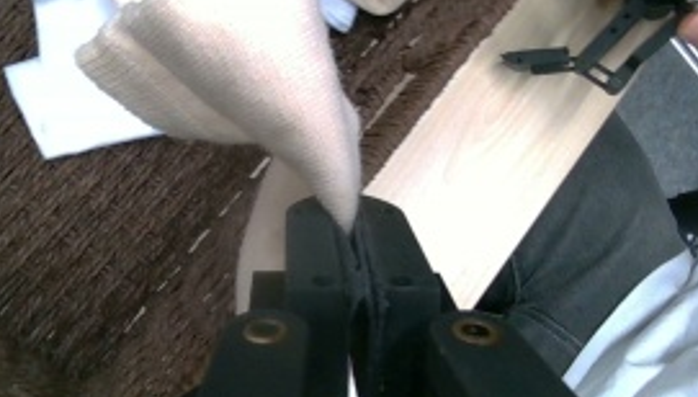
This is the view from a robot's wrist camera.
Prompt: What's the camera depth reading for pixel [537, 14]?
Response: approx. 39 cm

Prompt: As seen in the photo, which lies farther from the camera: pixel [225, 42] or pixel [526, 127]?
Response: pixel [526, 127]

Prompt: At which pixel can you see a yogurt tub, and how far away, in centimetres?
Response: I can't see the yogurt tub here.

